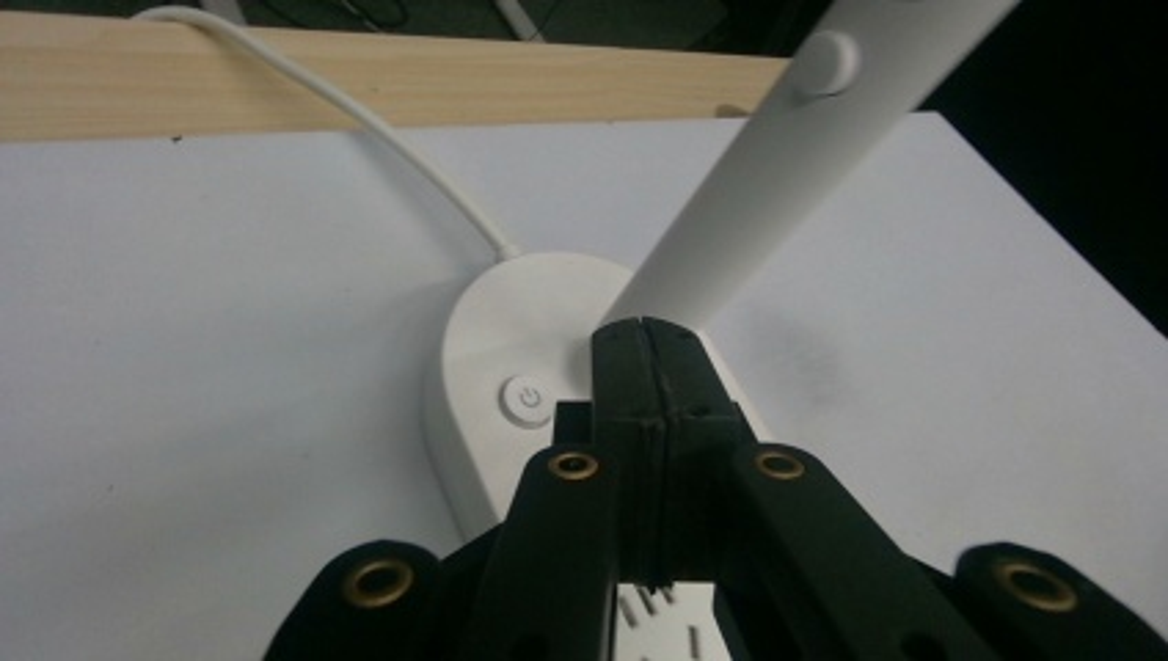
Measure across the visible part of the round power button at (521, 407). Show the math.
Real size ≈ 1.3 cm
Opposite edges: (510, 419), (541, 388)
Apparent size = √((541 - 510)² + (419 - 388)²) = 44 px
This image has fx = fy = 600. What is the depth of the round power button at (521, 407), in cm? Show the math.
Distance = focal length × real size / apparent size = 600 × 1.3 / 44 = 17.7 cm
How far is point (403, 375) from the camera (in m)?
0.191
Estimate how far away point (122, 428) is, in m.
0.153
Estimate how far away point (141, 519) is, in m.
0.144
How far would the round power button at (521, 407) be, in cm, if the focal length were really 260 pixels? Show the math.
Distance = focal length × real size / apparent size = 260 × 1.3 / 44 = 7.7 cm
